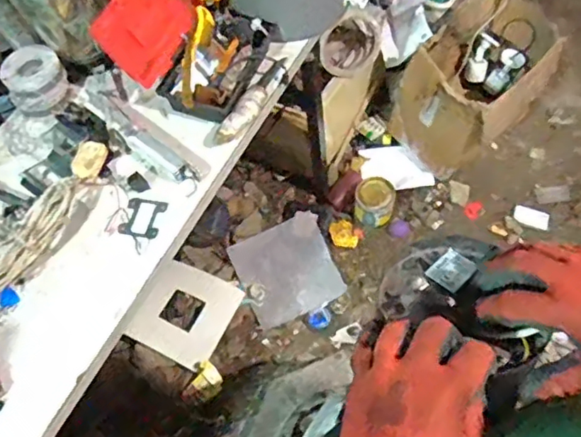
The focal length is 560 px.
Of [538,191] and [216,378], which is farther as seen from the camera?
[538,191]

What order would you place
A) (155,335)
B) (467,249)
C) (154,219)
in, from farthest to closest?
(155,335) → (154,219) → (467,249)

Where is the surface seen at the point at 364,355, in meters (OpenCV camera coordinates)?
(0.054, 0.100, 0.408)

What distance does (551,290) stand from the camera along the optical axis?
397mm

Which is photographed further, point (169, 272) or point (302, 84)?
point (169, 272)

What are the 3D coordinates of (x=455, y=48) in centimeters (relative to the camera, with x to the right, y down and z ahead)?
(44.8, -46.1, 151.1)

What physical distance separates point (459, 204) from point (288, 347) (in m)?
0.617

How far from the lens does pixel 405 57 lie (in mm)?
1487

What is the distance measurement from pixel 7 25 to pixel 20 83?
102 mm

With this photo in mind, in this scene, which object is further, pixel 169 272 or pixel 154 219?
pixel 169 272

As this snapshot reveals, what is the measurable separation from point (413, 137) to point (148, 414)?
3.249 ft

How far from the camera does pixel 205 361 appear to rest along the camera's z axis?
4.558ft

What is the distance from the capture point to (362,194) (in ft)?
4.832

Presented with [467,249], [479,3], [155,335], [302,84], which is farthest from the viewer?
[479,3]

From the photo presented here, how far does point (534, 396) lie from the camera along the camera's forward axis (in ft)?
1.372

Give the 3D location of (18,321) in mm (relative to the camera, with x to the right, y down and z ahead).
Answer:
(-379, 142, 773)

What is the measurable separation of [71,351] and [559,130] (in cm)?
144.6

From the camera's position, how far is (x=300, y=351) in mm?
1416

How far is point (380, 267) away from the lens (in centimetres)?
151.1

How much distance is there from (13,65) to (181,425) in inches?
34.73

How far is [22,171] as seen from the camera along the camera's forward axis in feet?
2.928

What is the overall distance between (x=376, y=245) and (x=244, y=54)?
2.520ft

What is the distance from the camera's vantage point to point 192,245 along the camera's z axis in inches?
60.91
